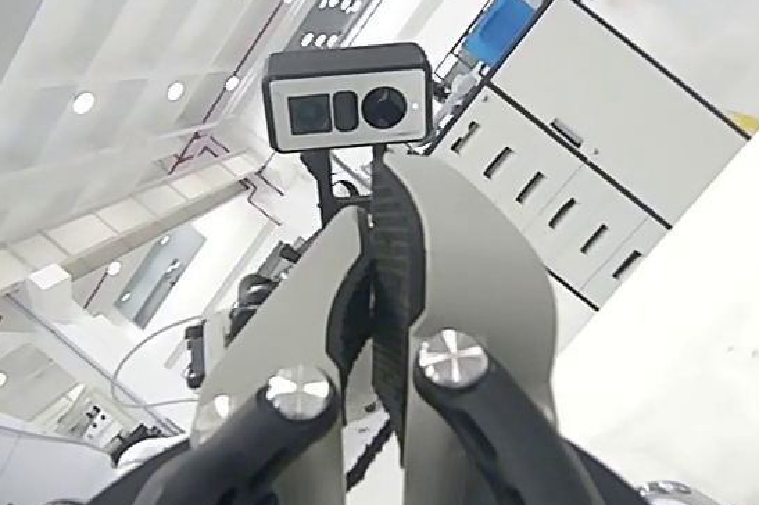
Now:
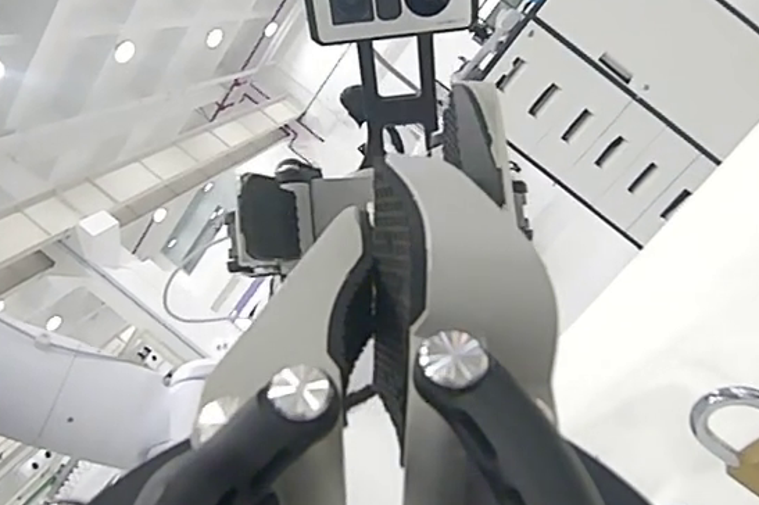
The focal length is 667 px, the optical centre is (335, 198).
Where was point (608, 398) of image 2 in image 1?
hidden
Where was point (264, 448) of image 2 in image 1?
on the gripper
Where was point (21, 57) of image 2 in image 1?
out of view
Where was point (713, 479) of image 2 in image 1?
out of view
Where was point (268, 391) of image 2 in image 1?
on the gripper
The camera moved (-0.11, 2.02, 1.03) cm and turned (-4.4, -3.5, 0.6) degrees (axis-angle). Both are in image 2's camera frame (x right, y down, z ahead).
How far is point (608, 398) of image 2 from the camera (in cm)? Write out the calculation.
In image 1: hidden, so can't triangulate
Depth ≈ 44.5 cm
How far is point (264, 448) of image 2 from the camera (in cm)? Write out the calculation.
In image 1: it moves with the camera, so can't triangulate
Depth ≈ 8.4 cm
